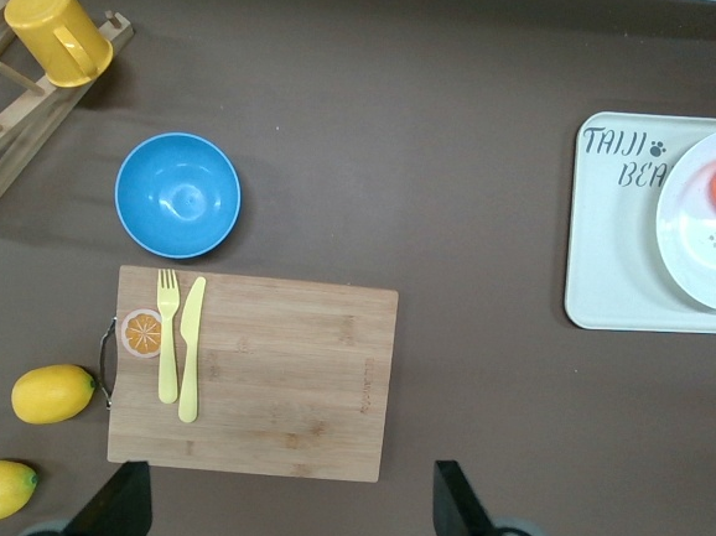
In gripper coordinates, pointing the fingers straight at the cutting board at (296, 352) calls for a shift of 2 centimetres to the left and 5 centimetres down.
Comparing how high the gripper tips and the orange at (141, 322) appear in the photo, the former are lower.
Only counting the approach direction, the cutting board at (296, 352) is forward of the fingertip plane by 41 centimetres.
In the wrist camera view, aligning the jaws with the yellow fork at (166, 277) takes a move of 17 centimetres to the left and 4 centimetres up.
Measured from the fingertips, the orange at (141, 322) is 45 centimetres away.
